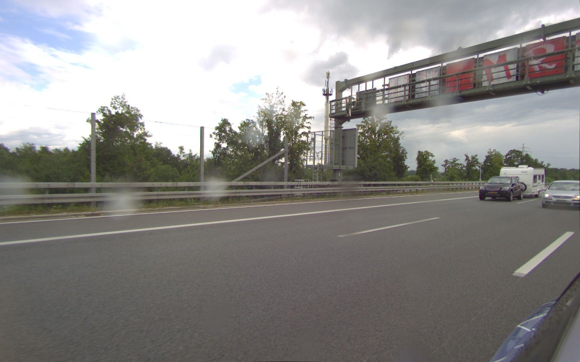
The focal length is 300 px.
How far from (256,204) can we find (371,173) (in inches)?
1215

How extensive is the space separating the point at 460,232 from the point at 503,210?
8.27 metres

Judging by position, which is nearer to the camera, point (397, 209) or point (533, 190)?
point (397, 209)

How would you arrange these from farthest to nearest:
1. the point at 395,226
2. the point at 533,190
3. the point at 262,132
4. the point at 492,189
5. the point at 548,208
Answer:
the point at 262,132, the point at 533,190, the point at 492,189, the point at 548,208, the point at 395,226

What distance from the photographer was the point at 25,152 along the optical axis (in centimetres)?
6364

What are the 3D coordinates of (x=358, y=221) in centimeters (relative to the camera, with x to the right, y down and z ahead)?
(242, 141, 1006)

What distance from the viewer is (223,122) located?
111 ft

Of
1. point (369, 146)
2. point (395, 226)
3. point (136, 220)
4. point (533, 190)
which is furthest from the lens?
point (369, 146)

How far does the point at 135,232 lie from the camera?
771cm

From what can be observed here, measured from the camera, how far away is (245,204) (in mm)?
15624

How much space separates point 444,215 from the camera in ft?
38.9

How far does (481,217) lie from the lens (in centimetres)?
1146

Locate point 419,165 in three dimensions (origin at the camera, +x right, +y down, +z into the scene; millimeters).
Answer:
(29472, -2524, 66124)

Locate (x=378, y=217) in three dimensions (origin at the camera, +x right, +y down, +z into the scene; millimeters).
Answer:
(3377, 1418, 10934)

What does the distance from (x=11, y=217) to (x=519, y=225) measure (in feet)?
54.0

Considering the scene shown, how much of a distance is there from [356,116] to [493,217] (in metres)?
13.1

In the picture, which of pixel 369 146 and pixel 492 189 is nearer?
pixel 492 189

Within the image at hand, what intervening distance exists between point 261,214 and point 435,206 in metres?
9.31

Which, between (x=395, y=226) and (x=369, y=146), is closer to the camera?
(x=395, y=226)

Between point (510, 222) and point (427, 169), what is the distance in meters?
58.3

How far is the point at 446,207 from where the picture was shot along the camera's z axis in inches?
584

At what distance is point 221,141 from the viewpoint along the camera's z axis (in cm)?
3457

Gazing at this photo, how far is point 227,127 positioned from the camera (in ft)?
116
